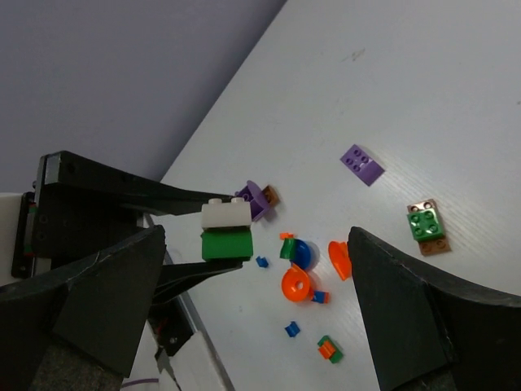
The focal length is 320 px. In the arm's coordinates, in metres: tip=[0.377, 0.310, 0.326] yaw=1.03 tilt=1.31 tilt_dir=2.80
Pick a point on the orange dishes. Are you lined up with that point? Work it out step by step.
Orange dishes: pixel (296, 285)
Where the gripper would land if lowered straight down: (418, 284)
Offset right in the picture ≈ -0.164 m
Offset up in the picture ≈ 0.007 m
Picture right, in the arm's axes = (cos(yaw), sin(yaw)) = (cos(1.03), sin(1.03)) = (0.515, 0.857)
Picture up, in the arm's axes = (-sin(yaw), cos(yaw)) = (-0.857, 0.515)
Move = offset right × picture right + offset up × picture up = -0.164 × (0.515, 0.857) + 0.007 × (-0.857, 0.515) = (-0.090, -0.137) m
Target = tip + move = (0.377, 0.310) + (-0.090, -0.137) = (0.287, 0.173) m
Length of the move = √((-0.090)² + (-0.137)²) = 0.164 m
Lined up (within 0.02 m)? 0.164 ≥ 0.02, so no
